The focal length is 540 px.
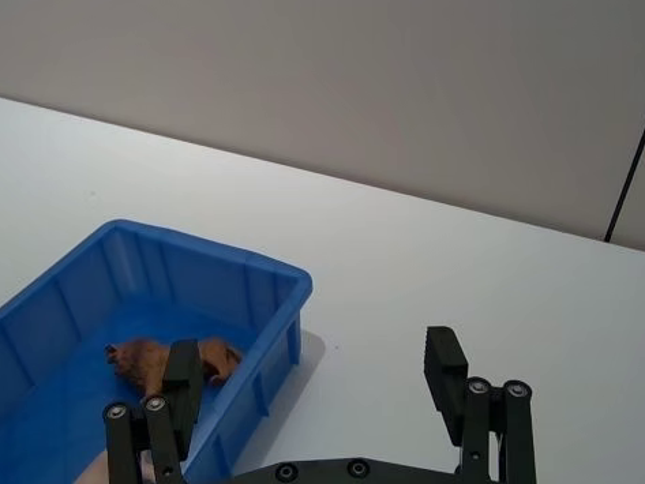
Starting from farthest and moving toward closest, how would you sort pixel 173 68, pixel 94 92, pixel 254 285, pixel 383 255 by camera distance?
pixel 94 92 > pixel 173 68 > pixel 383 255 > pixel 254 285

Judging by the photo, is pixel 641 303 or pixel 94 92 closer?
pixel 641 303

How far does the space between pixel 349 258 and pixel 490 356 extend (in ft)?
0.487

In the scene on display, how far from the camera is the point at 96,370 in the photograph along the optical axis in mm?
387

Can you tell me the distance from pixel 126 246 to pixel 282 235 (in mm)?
155

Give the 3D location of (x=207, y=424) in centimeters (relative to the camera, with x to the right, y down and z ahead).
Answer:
(-5.9, 9.4, 27.8)

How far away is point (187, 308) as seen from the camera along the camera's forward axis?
43.2cm

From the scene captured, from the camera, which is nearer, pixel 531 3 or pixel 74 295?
pixel 74 295

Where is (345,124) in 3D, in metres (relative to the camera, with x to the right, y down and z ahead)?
(0.024, -0.124, 0.561)

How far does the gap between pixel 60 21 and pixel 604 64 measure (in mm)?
623

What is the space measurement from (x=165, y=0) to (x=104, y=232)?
0.307 m

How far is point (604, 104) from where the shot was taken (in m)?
0.441

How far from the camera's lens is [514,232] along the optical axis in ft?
1.692

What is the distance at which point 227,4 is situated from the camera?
540 mm

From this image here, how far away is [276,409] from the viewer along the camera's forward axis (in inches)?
14.50

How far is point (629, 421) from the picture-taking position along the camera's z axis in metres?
0.361

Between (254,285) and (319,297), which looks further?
(319,297)

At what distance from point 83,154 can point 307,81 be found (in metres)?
0.305

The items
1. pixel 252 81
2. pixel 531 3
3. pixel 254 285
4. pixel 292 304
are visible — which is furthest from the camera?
pixel 252 81

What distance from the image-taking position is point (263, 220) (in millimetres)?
538

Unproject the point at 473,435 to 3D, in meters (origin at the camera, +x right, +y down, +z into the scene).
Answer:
(0.039, 0.050, 0.144)

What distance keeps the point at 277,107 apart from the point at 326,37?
10.4 centimetres

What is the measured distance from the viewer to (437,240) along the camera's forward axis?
1.664ft
